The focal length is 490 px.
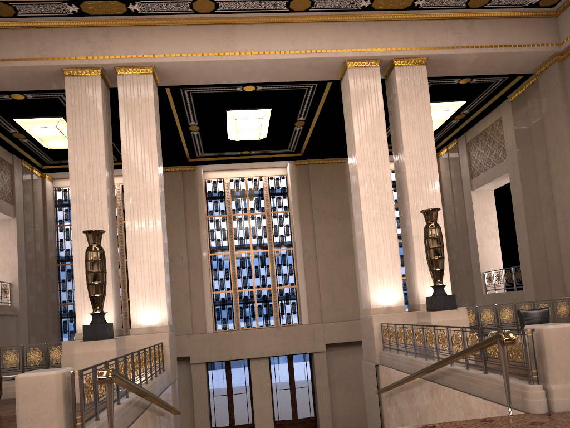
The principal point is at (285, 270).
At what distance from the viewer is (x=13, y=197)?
1411 cm

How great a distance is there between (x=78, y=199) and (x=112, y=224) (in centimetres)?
78

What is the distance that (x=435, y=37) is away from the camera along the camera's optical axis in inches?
413

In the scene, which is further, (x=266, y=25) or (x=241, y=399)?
(x=241, y=399)

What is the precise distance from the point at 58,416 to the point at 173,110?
32.3 feet

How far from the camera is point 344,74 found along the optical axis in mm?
10715

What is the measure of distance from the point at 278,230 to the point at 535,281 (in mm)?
8390

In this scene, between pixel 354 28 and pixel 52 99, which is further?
pixel 52 99

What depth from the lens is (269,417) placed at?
16.0m

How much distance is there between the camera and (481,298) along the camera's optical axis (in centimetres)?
1537

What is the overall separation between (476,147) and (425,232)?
773cm

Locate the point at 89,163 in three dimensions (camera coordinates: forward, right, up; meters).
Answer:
(9.68, -3.85, 2.11)

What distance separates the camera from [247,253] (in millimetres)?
17221

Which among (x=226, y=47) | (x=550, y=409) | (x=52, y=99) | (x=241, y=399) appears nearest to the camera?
(x=550, y=409)

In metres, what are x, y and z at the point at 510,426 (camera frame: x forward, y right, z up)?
(4.27, 1.96, -1.36)

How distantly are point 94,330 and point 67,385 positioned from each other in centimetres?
378

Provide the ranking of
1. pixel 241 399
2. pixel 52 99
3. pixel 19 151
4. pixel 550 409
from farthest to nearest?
pixel 241 399
pixel 19 151
pixel 52 99
pixel 550 409

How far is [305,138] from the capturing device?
50.4 feet

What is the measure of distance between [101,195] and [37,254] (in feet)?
23.1

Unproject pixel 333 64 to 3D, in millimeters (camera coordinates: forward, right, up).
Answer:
(10551, 1036, 4415)

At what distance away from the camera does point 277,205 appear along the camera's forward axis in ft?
57.4

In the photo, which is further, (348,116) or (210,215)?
(210,215)

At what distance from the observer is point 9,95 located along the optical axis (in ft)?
36.1
